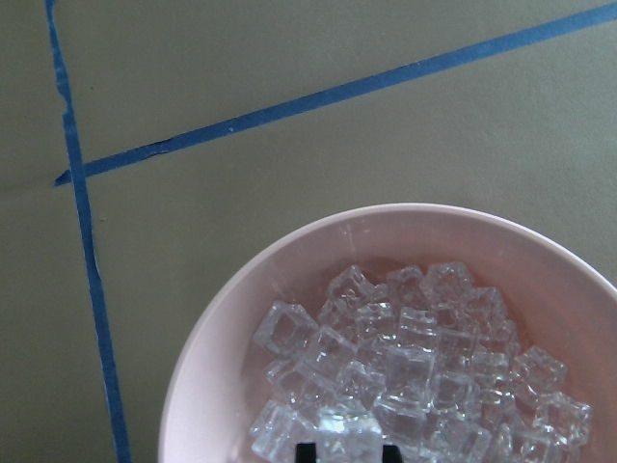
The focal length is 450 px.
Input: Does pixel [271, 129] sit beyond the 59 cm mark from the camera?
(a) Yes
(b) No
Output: b
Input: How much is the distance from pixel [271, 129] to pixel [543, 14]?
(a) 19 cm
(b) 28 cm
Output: a
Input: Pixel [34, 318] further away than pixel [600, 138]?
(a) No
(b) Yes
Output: b
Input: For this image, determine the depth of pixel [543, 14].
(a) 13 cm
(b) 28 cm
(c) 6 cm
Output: b
